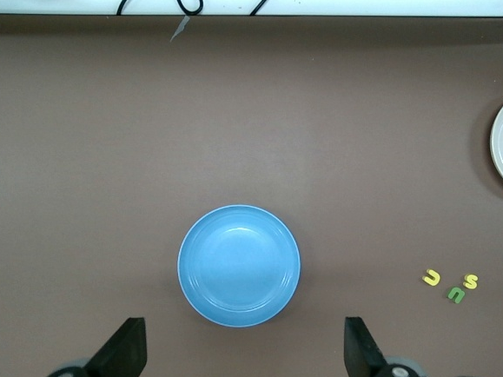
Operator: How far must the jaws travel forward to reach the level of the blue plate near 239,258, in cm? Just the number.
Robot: 39.0
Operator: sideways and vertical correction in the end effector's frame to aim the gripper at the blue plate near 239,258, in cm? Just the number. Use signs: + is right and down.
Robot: (-3.7, 7.5)
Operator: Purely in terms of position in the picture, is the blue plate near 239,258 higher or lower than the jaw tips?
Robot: higher
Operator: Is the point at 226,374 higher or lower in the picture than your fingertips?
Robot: lower
